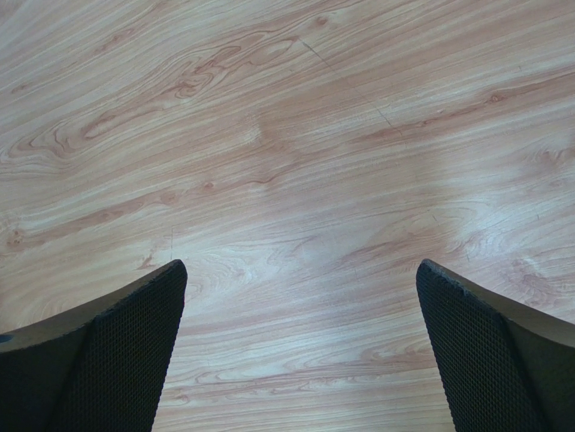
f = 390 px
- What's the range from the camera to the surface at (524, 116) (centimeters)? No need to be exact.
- Roughly 28 cm from the viewpoint.
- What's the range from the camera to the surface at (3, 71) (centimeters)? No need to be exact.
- Roughly 48 cm from the viewpoint.
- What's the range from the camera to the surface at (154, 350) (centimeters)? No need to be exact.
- Roughly 12 cm from the viewpoint.
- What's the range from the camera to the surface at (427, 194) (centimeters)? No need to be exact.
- Roughly 31 cm from the viewpoint.
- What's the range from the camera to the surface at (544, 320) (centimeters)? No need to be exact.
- Roughly 8 cm from the viewpoint.
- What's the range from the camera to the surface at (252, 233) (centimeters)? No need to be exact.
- Roughly 37 cm from the viewpoint.
